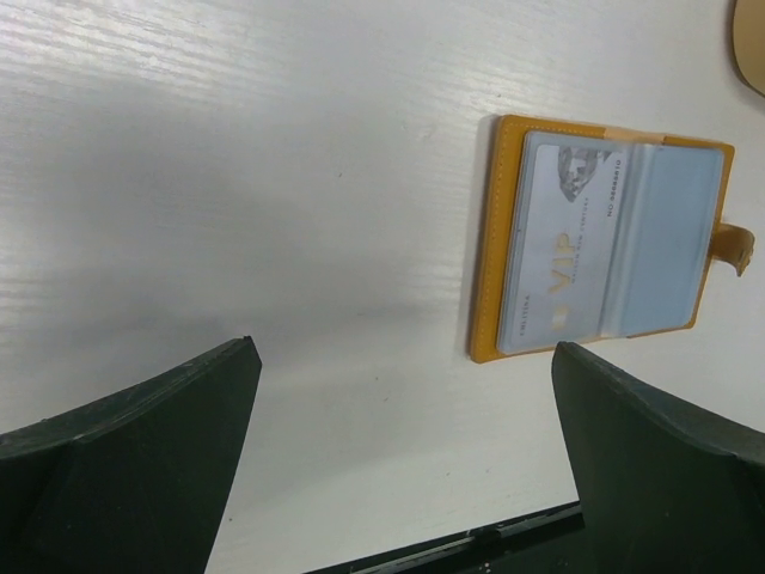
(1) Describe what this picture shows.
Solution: An open mustard-yellow card holder with clear plastic sleeves lies on a pale wood-grain surface, with two dark gripper fingers reaching in from the bottom corners.
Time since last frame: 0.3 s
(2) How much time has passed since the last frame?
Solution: 0.3 s
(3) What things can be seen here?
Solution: A yellow-brown card holder with a card in it, a pale tabletop, two dark gripper fingers and part of a tan object in the corner.
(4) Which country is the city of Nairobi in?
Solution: Kenya
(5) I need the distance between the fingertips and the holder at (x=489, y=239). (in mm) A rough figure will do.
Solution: 78 mm
